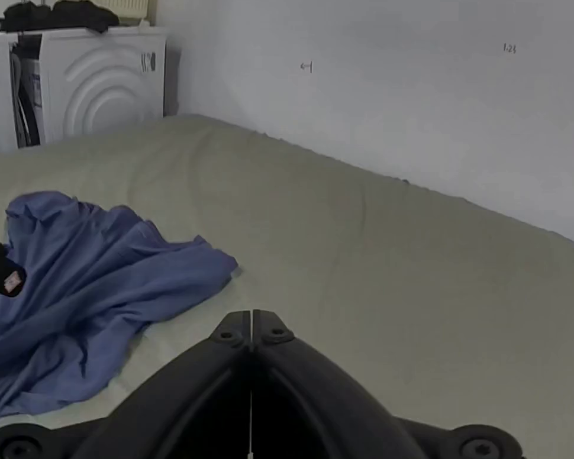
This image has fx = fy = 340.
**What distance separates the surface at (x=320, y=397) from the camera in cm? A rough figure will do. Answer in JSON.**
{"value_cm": 7}

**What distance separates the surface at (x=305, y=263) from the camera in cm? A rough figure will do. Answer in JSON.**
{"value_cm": 56}

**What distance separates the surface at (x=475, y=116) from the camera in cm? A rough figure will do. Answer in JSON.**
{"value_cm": 87}

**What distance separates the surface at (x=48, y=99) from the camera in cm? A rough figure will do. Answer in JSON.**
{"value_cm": 83}

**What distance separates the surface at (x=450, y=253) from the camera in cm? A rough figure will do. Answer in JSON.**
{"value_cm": 65}

